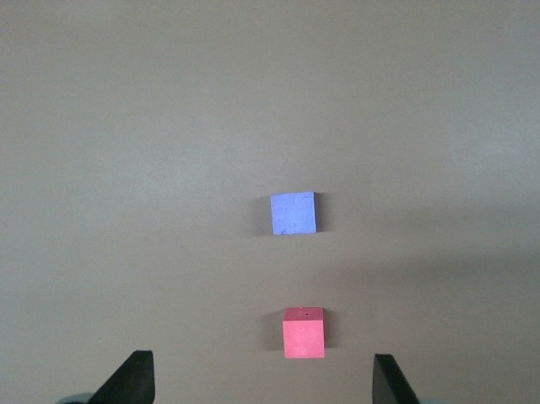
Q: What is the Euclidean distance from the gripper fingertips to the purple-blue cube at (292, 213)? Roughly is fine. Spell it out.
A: Thirty-eight centimetres
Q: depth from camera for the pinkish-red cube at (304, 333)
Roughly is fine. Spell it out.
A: Fifty-six centimetres
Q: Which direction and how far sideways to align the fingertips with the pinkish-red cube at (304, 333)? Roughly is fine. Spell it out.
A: Right by three centimetres
